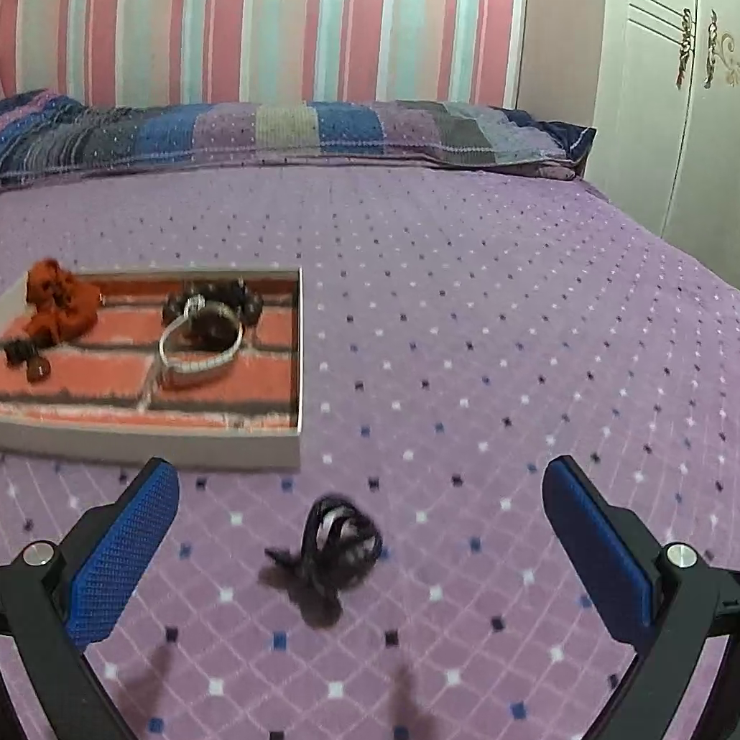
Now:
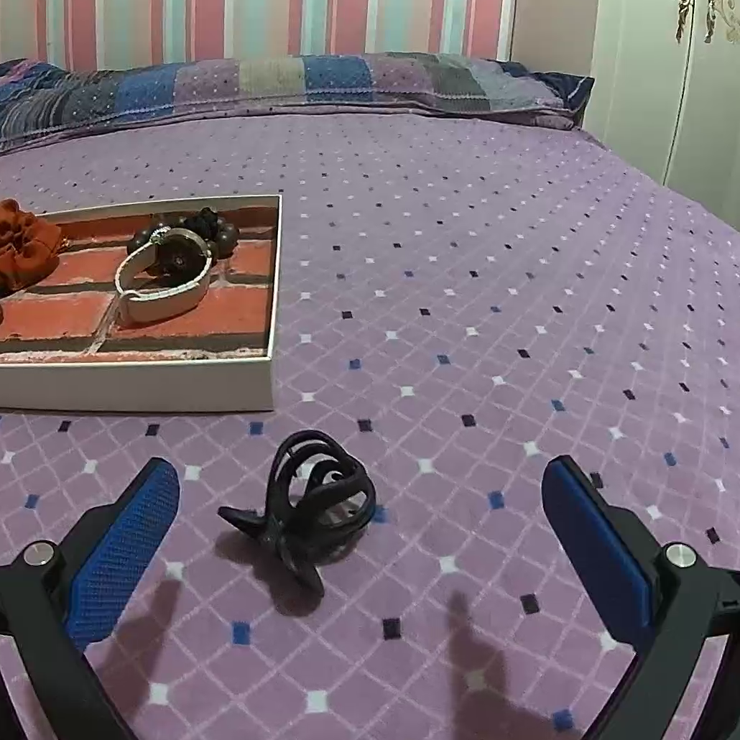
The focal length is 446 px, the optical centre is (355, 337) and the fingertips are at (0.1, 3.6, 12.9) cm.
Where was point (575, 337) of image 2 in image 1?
[553, 405]
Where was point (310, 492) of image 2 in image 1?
[333, 539]
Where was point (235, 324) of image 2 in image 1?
[265, 392]
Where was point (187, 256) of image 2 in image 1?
[221, 328]
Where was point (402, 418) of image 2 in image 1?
[403, 478]
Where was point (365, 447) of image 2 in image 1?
[374, 501]
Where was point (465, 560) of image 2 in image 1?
[449, 589]
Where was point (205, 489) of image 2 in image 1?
[248, 532]
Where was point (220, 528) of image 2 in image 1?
[261, 563]
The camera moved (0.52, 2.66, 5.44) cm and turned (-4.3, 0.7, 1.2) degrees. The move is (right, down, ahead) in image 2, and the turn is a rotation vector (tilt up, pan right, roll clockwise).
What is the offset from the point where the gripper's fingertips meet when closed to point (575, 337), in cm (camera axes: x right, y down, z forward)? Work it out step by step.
In image 1: (553, 405)
Lens distortion: too large to triangulate
Depth ≈ 28.1 cm
Right of the camera ≈ 15.2 cm
Down from the camera ≈ 0.0 cm
From the fingertips = (right, down, depth) - fingertips = (15.2, 0.0, 28.1) - (0.1, 3.6, 12.9) = (15.1, -3.6, 15.2) cm
Would the fingertips close on that exact spot? no
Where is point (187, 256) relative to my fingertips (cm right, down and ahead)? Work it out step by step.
In image 1: (221, 328)
Lens distortion: too large to triangulate
Depth ≈ 30.2 cm
Right of the camera ≈ -12.1 cm
Down from the camera ≈ -5.8 cm
From the fingertips = (right, down, depth) - fingertips = (-12.1, -5.8, 30.2) - (0.1, 3.6, 12.9) = (-12.2, -9.4, 17.3) cm
Would the fingertips close on that exact spot? no
